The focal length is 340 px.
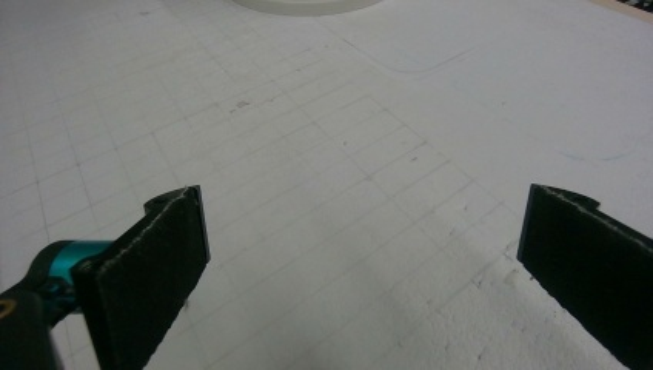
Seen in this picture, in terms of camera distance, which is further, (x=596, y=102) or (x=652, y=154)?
(x=596, y=102)

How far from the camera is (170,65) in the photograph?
0.901 ft

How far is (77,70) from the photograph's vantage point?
276mm

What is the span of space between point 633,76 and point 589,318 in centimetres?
27.2

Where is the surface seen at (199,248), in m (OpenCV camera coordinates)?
(-0.035, 0.018, 0.093)

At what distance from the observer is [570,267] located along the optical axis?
0.075 meters

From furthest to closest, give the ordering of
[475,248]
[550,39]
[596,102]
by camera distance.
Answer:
1. [550,39]
2. [596,102]
3. [475,248]

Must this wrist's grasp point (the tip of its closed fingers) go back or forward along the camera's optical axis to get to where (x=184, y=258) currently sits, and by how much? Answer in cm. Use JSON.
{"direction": "back", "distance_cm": 2.7}

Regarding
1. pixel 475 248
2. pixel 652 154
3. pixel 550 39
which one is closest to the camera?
pixel 475 248

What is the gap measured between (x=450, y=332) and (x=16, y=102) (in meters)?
0.333

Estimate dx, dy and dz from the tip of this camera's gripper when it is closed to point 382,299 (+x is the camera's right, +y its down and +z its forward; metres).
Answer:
(0.018, 0.045, 0.043)

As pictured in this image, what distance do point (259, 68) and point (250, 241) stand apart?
6.10 inches

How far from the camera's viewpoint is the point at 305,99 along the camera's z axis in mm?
244

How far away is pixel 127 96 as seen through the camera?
25.2 centimetres

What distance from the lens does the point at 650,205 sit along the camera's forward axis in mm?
181

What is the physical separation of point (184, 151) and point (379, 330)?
0.160 metres

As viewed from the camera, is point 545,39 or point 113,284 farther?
point 545,39

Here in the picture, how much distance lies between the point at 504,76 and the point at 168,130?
0.820 ft

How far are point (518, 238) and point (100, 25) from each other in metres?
0.394

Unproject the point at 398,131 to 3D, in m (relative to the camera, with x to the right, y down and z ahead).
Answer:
(0.048, -0.036, 0.221)

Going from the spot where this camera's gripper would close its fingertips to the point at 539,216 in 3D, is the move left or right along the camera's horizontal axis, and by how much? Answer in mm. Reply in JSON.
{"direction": "right", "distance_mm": 44}

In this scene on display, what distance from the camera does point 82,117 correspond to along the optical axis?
0.784 feet

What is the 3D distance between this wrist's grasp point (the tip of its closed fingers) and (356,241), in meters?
0.065

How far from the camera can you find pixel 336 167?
0.671 ft

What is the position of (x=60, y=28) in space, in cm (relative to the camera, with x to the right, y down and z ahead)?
(-25.3, -15.1, 31.8)

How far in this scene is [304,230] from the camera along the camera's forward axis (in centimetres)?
17.9

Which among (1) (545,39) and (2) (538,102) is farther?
(1) (545,39)
